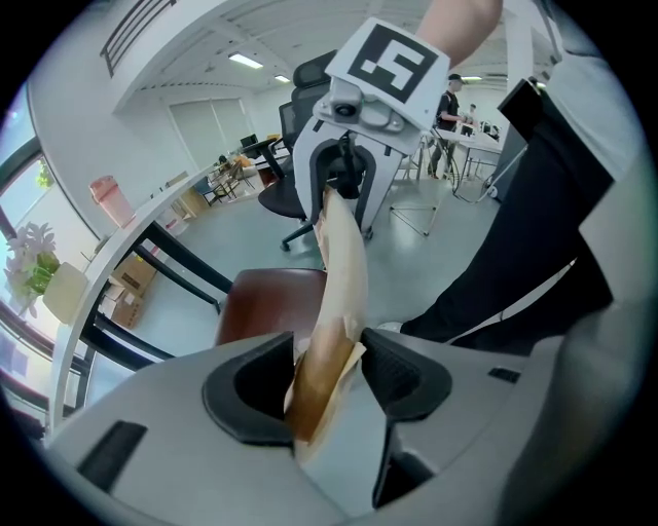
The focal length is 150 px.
Q1. Find the depth of the point at (313, 259). [centimetres] Round it.
A1. 108 centimetres

Q2. Please estimate how far the backrest at (344, 277) lies from the point at (223, 296). [centimetres] Round it.
A2. 125 centimetres

